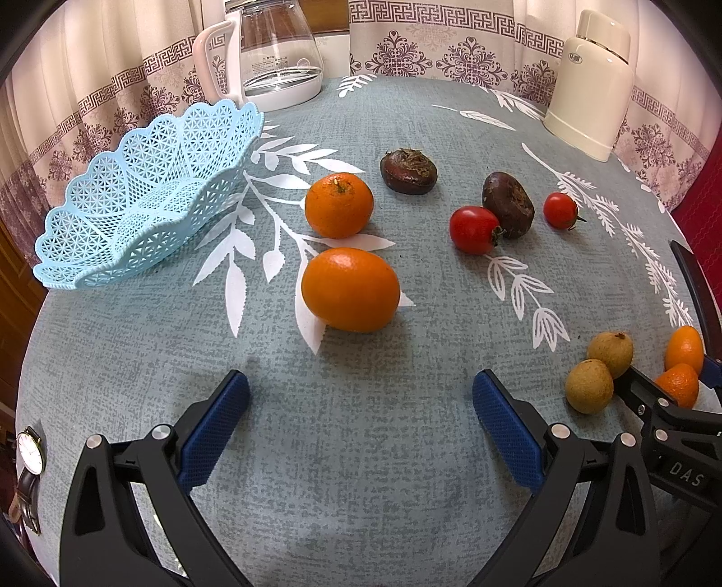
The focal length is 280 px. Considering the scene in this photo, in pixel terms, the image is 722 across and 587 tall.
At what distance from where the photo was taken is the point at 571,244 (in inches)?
6.19

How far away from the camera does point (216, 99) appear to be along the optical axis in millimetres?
267

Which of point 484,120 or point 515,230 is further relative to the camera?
point 484,120

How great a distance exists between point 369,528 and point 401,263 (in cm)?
12.9

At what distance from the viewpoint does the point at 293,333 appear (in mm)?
127

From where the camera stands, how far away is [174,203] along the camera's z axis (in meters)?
0.19

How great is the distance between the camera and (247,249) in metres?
0.16

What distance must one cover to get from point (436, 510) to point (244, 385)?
92 millimetres

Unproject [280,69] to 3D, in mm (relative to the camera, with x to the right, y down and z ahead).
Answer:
(-132, -383, 341)

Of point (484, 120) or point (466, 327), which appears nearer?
point (466, 327)

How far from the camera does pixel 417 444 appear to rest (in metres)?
0.10

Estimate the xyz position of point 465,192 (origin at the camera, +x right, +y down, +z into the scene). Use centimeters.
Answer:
(8.0, -7.8, 18.7)

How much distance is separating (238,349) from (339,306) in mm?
56

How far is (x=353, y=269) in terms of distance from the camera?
10.7 cm

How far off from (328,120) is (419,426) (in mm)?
305

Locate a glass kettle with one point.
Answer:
(266, 50)

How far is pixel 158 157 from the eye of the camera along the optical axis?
0.667ft

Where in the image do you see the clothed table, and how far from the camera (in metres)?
[361, 407], 0.106 metres

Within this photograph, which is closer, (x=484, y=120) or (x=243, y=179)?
(x=243, y=179)
